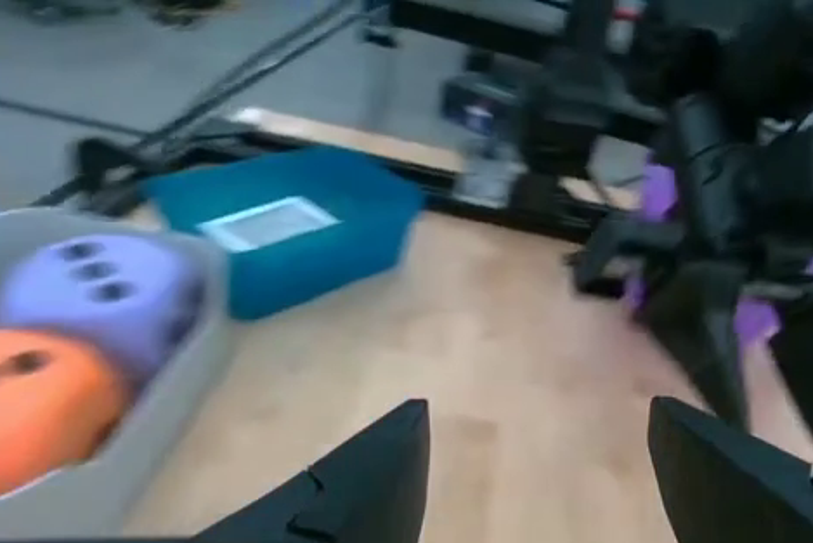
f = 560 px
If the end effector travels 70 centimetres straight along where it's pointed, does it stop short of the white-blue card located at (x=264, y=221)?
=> no
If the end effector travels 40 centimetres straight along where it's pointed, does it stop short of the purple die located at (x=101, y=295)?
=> no
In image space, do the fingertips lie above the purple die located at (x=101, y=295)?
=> No.
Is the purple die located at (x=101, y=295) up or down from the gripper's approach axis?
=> It's down in the gripper's frame.
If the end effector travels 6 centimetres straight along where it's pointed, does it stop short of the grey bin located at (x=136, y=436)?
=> yes
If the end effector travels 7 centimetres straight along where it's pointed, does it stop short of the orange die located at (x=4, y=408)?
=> yes
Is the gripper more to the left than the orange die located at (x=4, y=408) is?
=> no
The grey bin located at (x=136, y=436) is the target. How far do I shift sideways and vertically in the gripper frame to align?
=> The alignment correction needed for the grey bin located at (x=136, y=436) in the tool frame is 18.1 centimetres left and 9.2 centimetres down.
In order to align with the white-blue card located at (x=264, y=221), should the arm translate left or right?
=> Should be left.
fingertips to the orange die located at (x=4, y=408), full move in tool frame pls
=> You'd move 20.8 centimetres left, 5.8 centimetres down and 10.5 centimetres forward.
